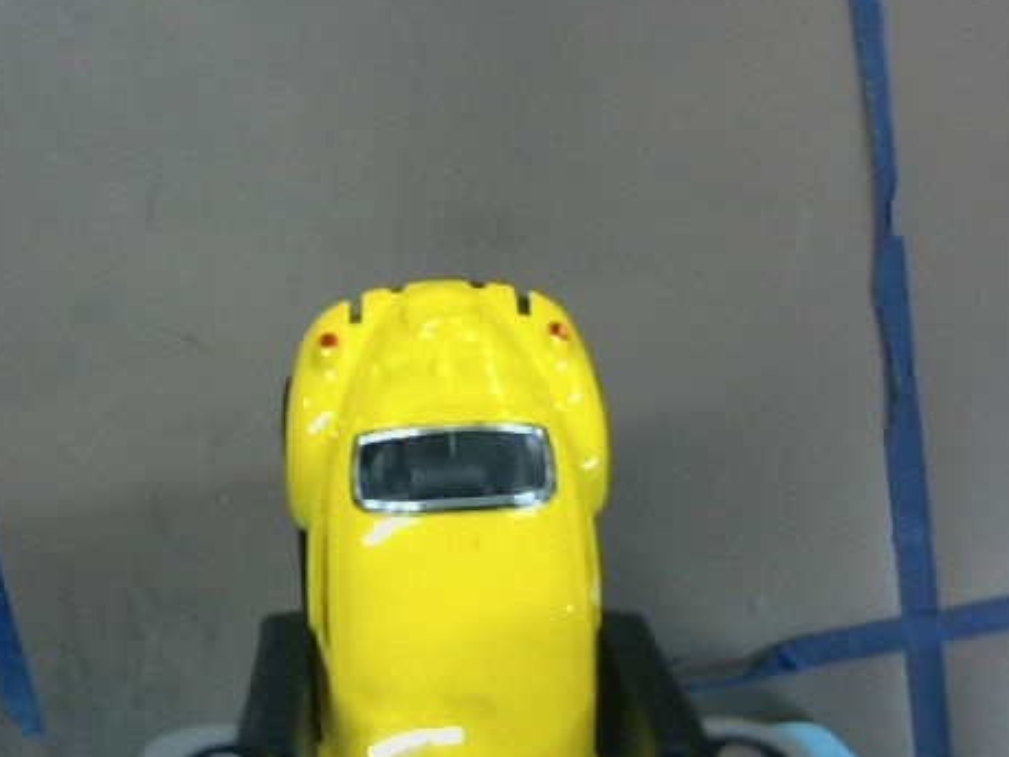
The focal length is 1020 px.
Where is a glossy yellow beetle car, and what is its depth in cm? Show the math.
Pixel: (445, 410)
Endpoints: (307, 558), (597, 556)
Size in the image = sqrt((597 - 307)^2 + (558 - 556)^2) = 290 px
True size: about 4.2 cm
Depth = focal length * true size / size in the image = 1020 * 4.2 / 290 = 14.8 cm
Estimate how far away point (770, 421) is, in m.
0.258
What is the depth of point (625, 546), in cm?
26.3
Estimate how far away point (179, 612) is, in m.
0.265
